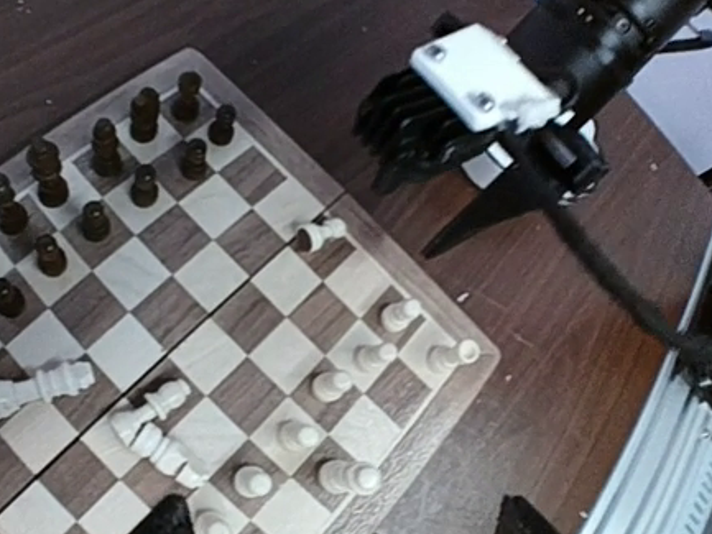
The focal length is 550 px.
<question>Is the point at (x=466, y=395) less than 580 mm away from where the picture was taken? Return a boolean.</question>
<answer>True</answer>
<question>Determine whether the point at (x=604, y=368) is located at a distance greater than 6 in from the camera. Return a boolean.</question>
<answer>True</answer>
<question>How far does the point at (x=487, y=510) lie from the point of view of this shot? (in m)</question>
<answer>About 0.326 m</answer>
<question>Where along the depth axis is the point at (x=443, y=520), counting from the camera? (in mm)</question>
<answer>About 314 mm</answer>
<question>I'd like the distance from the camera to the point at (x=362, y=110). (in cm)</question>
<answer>About 18.2 cm</answer>
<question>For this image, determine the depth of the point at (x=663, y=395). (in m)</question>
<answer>About 0.415 m</answer>
